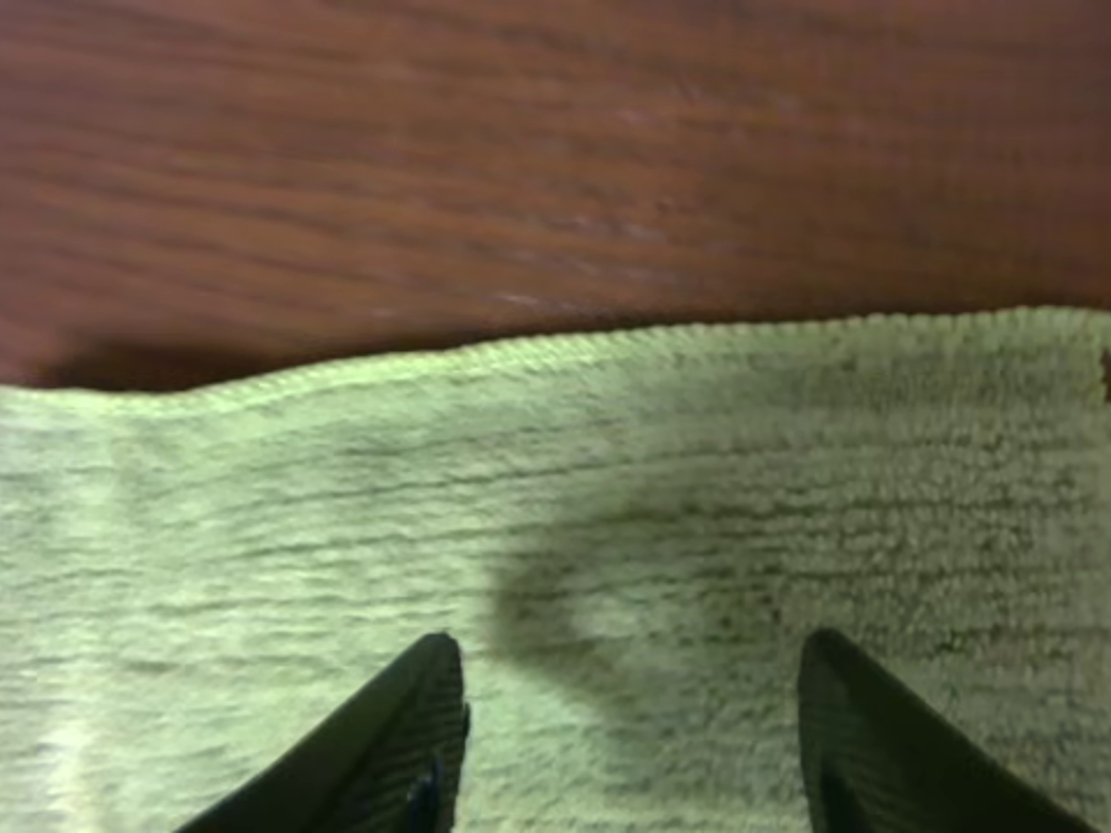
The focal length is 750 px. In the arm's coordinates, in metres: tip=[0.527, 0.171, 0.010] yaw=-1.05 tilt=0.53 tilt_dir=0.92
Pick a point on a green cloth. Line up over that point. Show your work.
Green cloth: at (621, 500)
Where the gripper would land: (647, 655)
Error right in the picture ≈ -0.004 m
Error up in the picture ≈ 0.022 m
Picture right, in the arm's axes = (cos(yaw), sin(yaw)) = (cos(-1.05), sin(-1.05)) = (0.498, -0.867)
Picture up, in the arm's axes = (-sin(yaw), cos(yaw)) = (0.867, 0.498)
Move = error right · picture right + error up · picture up = -0.004 · (0.498, -0.867) + 0.022 · (0.867, 0.498) = (0.017, 0.014) m
Target = tip + move = (0.527, 0.171) + (0.017, 0.014) = (0.544, 0.185) m
Distance to move = √(0.017² + 0.014²) = 0.022 m
Lined up before moving (within 0.02 m)? 0.022 ≥ 0.02, so no
